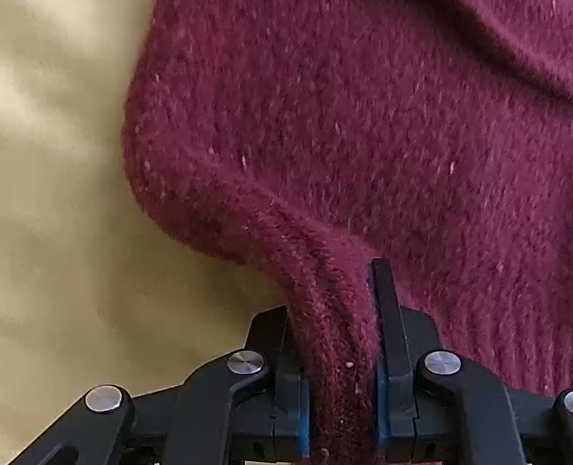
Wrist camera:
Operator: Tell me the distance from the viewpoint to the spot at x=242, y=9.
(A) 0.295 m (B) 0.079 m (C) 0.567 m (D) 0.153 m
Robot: (D)
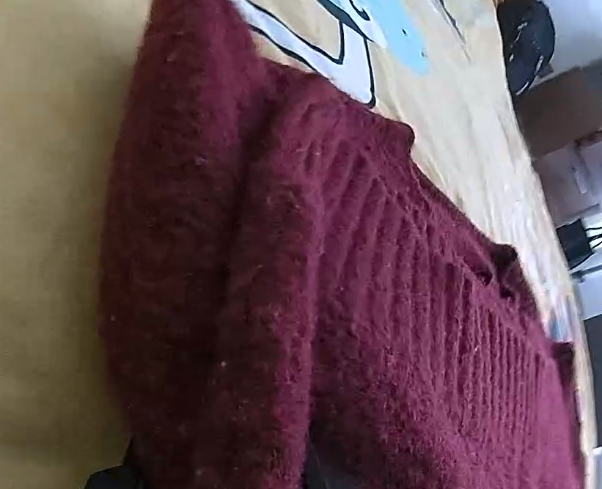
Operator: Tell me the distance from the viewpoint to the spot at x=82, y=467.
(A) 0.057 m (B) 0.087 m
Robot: (B)
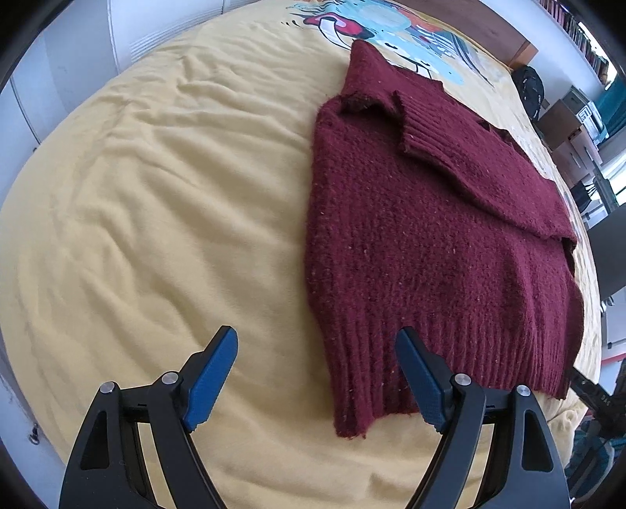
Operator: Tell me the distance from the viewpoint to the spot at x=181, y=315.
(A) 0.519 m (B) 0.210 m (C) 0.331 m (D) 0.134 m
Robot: (D)
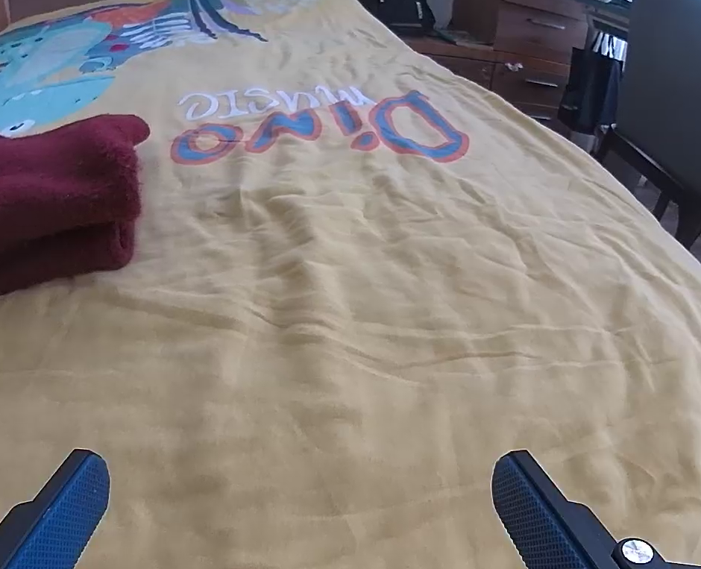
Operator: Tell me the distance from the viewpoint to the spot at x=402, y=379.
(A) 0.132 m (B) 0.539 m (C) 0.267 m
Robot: (C)
